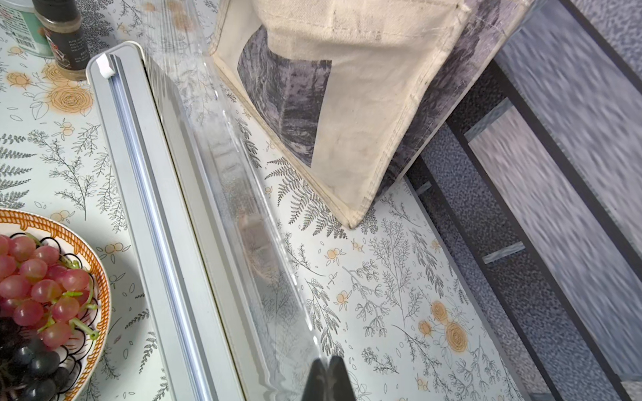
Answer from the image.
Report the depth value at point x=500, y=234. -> 45 centimeters.
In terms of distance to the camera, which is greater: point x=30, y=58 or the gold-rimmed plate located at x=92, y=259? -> Point x=30, y=58.
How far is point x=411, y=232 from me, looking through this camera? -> 49 centimeters.
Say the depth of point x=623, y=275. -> 34 centimeters.
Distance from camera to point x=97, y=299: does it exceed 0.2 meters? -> Yes.
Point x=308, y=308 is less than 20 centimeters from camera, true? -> No.
